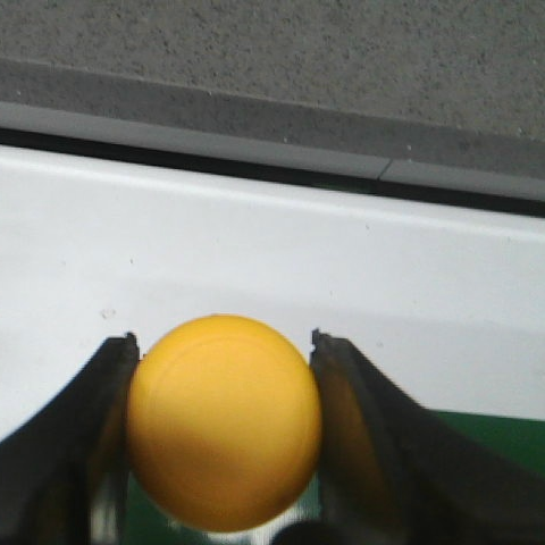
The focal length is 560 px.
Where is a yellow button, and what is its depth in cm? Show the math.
Pixel: (224, 408)
Opposite edges: (127, 423), (320, 423)
Size in the image = 320 - 127 = 193 px
Physical size ≈ 3.7 cm
Distance = focal length * physical size / size in the image = 560 * 3.7 / 193 = 10.7 cm
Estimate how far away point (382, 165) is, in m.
0.399
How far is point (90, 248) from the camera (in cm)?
37.7
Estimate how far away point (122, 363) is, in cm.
10.9
